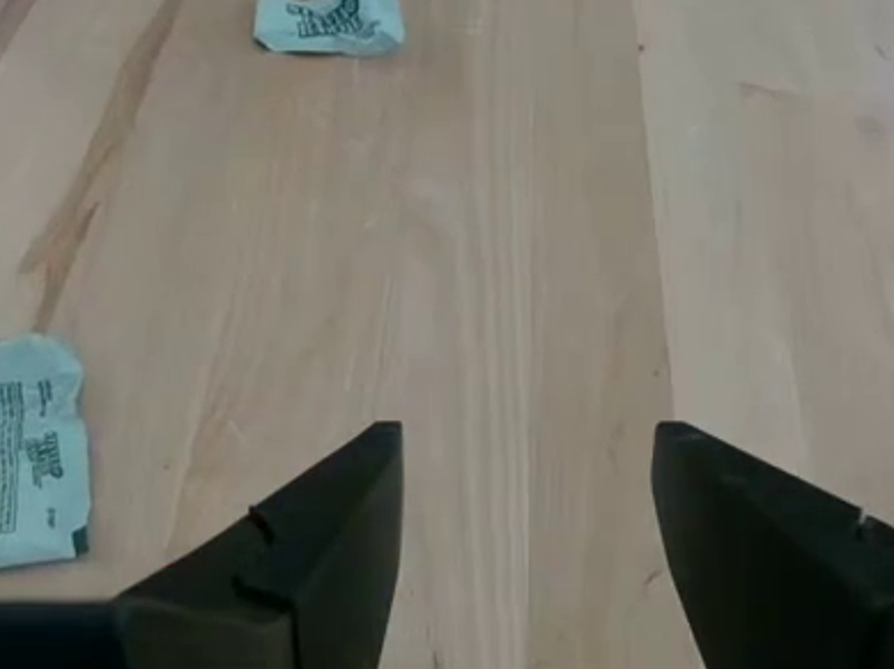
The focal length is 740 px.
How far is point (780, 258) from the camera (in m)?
0.28
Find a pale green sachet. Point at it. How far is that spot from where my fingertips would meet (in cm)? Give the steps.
Where the fingertips would meet: pixel (527, 450), depth ~ 10.9 cm
Pale green sachet: pixel (8, 385), depth ~ 19.1 cm
Forward = object depth - fingertip depth = 19.1 - 10.9 = 8.2 cm
Right of the fingertips ~ -12.6 cm
Down from the fingertips ~ -0.3 cm
Distance = sqrt(forward**2 + right**2 + down**2) = sqrt(8.2**2 + (-12.6)**2 + (-0.3)**2) = 15.0 cm
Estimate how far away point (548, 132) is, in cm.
28.5
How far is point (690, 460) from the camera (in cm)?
9.1
